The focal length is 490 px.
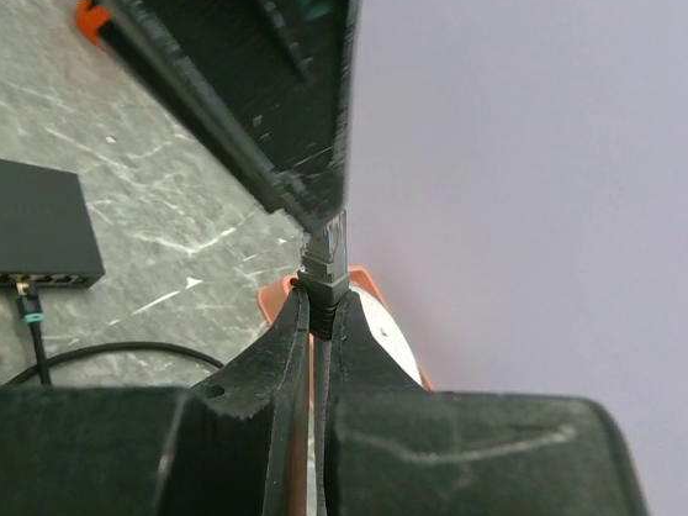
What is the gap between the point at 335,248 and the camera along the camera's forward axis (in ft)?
0.437

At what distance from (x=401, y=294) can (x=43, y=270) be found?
504mm

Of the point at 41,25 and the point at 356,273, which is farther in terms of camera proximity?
the point at 356,273

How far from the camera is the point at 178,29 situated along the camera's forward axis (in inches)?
3.60

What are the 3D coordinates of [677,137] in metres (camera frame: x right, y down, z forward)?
(0.391, -0.141, 0.560)

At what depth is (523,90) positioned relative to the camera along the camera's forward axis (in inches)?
24.03

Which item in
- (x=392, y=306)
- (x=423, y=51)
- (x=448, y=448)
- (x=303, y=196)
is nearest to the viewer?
(x=448, y=448)

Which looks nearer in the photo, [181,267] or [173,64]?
[173,64]

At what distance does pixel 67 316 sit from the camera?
14.55 inches

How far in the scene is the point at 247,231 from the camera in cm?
62.1

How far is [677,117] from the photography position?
555mm

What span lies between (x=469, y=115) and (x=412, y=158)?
0.317 feet

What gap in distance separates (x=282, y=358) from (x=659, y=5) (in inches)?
25.65

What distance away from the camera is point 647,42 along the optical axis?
1.795ft

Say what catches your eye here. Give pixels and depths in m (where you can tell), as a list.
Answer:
- switch port (62, 278): 0.364 m
- black cable (27, 310)
- black switch (10, 221): 0.344 m

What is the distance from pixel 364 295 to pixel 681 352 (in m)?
0.414

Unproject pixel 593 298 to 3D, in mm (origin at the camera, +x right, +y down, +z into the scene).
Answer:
(330, 53, 640)

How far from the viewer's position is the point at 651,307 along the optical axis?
0.617m
